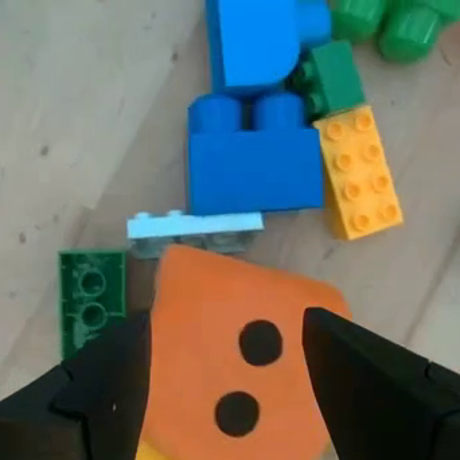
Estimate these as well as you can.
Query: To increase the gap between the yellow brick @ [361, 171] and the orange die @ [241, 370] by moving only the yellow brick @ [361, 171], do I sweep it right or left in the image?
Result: right
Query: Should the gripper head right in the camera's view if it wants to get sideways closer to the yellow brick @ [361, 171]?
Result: yes
